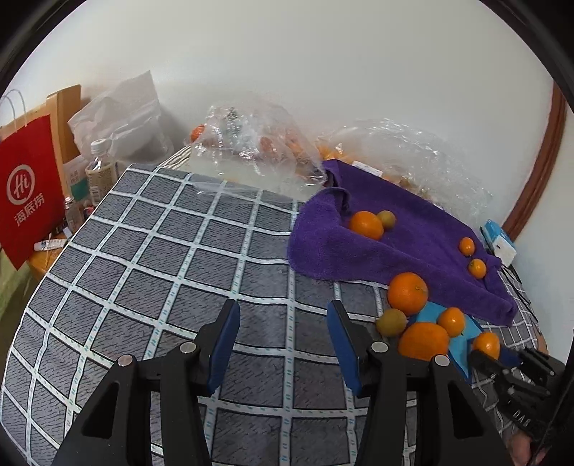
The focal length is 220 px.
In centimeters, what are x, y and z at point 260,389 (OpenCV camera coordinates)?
(-1.3, 8.3, 10.9)

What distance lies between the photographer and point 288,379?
4.61 inches

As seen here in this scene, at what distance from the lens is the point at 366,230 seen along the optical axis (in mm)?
216

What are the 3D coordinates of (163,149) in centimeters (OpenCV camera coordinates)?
(-25.8, -21.1, 38.8)

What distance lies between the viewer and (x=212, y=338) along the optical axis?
79mm

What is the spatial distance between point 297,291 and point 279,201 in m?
0.119

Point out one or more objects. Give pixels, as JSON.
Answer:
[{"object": "crinkled clear plastic bags", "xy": [251, 143]}, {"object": "red paper bag", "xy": [31, 190]}, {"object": "plastic bottle", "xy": [100, 169]}]

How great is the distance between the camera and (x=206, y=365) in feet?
0.219

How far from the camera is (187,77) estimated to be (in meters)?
0.351

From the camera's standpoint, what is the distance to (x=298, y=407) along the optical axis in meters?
0.104

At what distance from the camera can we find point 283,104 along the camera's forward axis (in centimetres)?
39.0

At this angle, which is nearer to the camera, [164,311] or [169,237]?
[164,311]

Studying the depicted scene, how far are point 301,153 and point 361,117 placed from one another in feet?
0.697

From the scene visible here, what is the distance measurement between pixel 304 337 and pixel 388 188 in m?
0.301

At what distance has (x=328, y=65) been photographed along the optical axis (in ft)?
1.067

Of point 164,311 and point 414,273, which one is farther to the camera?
point 414,273

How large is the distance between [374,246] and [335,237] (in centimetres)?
3.8

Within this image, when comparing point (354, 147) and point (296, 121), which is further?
point (296, 121)
